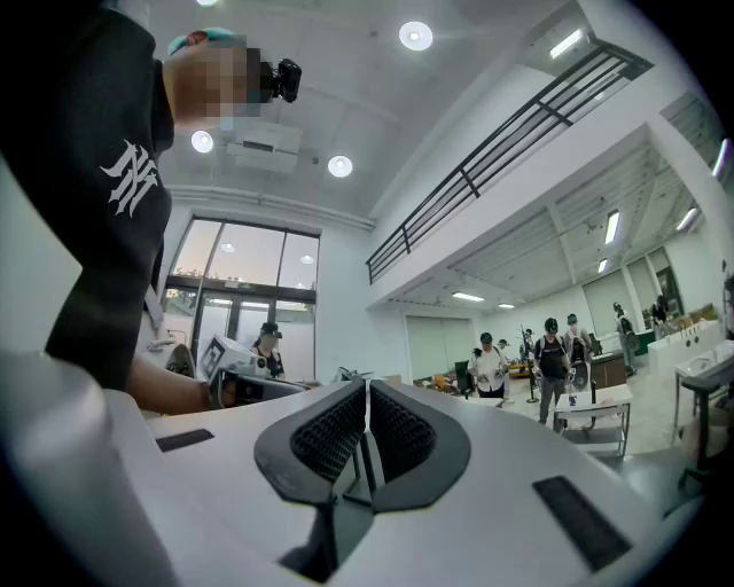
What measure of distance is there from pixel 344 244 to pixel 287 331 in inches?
103.84

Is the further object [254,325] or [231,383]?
[254,325]

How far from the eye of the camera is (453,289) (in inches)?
156.36

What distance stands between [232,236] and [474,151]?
5.104 metres

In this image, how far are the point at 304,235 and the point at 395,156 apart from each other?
304.9 cm

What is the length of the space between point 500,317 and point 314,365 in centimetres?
643.7

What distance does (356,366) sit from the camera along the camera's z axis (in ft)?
12.112

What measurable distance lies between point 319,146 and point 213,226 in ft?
10.533

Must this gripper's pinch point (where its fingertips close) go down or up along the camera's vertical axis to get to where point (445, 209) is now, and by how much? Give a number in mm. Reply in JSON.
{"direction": "up", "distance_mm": 1446}

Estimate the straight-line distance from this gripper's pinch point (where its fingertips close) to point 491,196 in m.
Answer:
2.358

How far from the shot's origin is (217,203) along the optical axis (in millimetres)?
3097

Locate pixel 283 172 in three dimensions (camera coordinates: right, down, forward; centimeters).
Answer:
(-194.0, -294.8, 332.8)

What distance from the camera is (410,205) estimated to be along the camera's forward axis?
131.52 inches

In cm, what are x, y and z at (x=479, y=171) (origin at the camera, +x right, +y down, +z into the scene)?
(156.1, -173.7, 181.3)

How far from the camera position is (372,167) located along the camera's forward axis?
3834 millimetres

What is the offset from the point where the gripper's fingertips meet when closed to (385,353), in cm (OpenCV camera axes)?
(48.8, 133.0, 402.0)

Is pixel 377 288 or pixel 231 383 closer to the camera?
pixel 231 383

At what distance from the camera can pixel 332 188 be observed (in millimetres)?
4310

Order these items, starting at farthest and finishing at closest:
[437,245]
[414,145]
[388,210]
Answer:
1. [388,210]
2. [414,145]
3. [437,245]

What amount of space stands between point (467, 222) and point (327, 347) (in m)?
3.368

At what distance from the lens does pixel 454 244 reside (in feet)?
6.700

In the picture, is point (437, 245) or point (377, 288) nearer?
point (437, 245)

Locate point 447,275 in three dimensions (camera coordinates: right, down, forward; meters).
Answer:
(1.513, -0.406, 3.026)

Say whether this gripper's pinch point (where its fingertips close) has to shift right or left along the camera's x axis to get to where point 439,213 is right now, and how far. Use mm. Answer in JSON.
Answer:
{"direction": "right", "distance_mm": 1197}

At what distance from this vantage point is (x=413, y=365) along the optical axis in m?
4.457

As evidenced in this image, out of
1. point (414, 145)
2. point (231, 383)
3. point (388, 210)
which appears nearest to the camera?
point (231, 383)

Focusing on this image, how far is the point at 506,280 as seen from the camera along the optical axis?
347.2 centimetres
